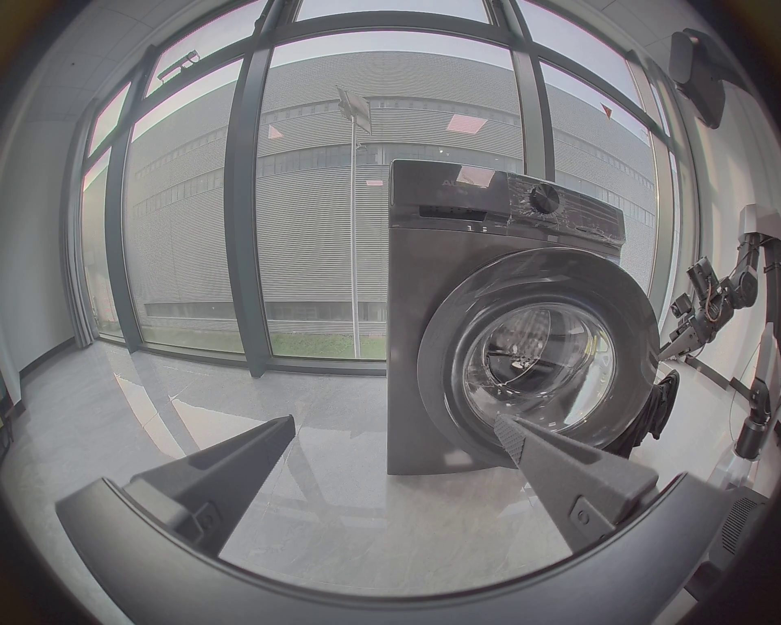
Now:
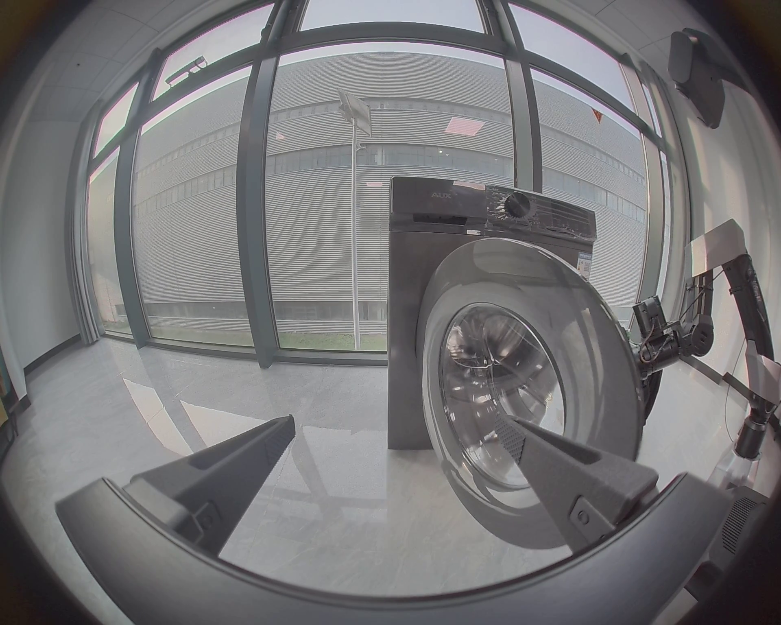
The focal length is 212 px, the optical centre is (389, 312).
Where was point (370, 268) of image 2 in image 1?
[370, 268]
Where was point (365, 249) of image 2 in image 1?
[364, 249]
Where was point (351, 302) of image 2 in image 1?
[350, 303]
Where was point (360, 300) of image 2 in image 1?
[359, 300]
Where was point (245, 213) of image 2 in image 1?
[234, 211]
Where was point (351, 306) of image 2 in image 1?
[351, 306]
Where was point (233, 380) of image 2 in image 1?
[224, 389]
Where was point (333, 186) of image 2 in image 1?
[329, 182]
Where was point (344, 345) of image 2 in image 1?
[341, 353]
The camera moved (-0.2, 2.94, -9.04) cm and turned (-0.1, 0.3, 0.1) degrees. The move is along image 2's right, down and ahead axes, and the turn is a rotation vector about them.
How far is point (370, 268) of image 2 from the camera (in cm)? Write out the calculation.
Match in image 1: (370, 268)
Lens distortion: small
Corrected for the turn = (370, 268) rotated by (0.1, -0.3, -0.1) degrees = (369, 268)
Disparity in x = 369 − 370 = -1 px, too small to triangulate
Depth ≈ 112.4 cm
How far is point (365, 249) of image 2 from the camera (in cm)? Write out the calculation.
Match in image 1: (364, 249)
Lens distortion: small
Corrected for the turn = (364, 249) rotated by (0.1, -0.3, -0.1) degrees = (363, 249)
Disparity in x = 363 − 365 = -2 px, too small to triangulate
Depth ≈ 109.2 cm
